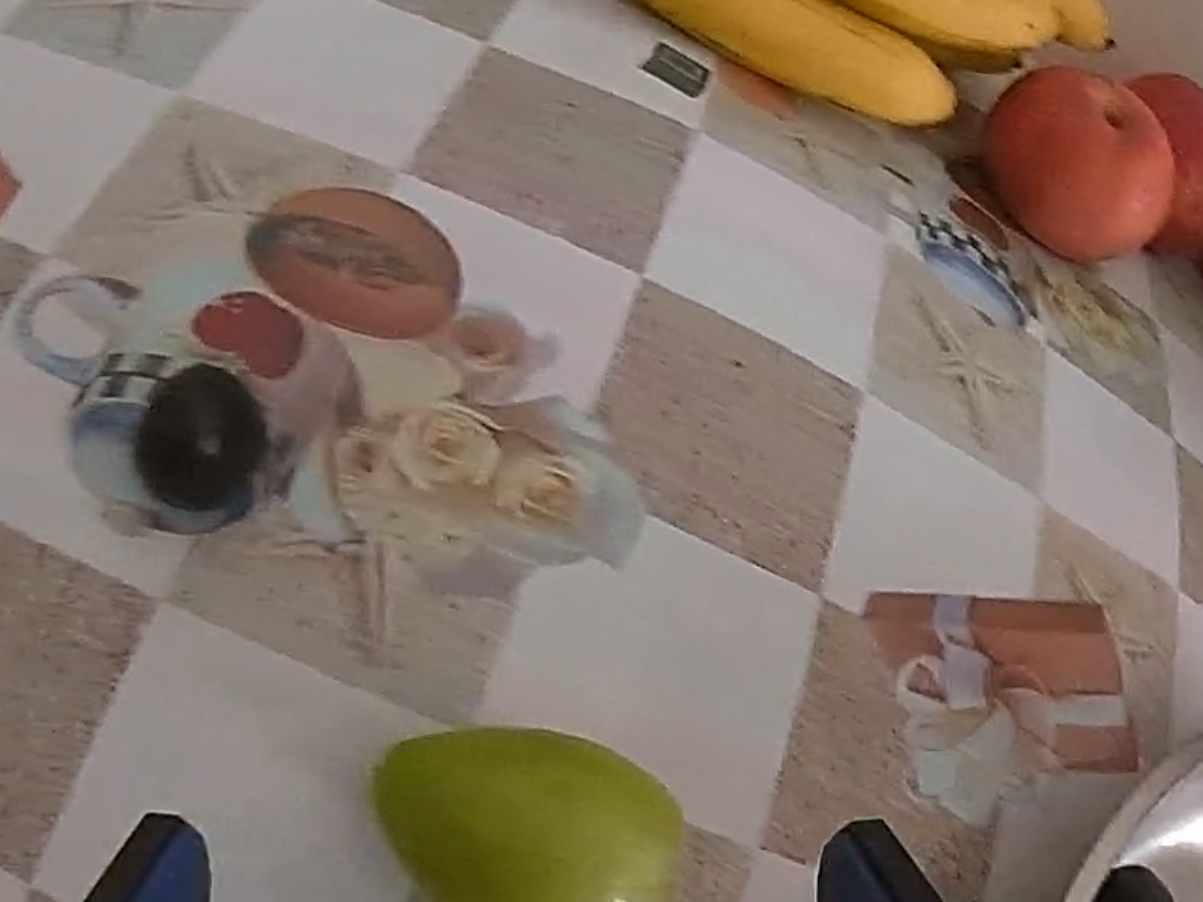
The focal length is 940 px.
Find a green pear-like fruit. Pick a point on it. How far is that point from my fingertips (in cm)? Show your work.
Where the fingertips would meet: pixel (503, 814), depth: about 13.1 cm
Green pear-like fruit: pixel (526, 840), depth: about 14.4 cm
Ahead = object depth - fingertip depth = 14.4 - 13.1 = 1.3 cm
Right of the fingertips: about 0.4 cm
Down from the fingertips: about 0.8 cm
Distance = sqrt(ahead^2 + right^2 + down^2) = sqrt(1.3^2 + 0.4^2 + 0.8^2) = 1.6 cm
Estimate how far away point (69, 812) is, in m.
0.157
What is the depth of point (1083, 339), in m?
0.271
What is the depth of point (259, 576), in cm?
18.2
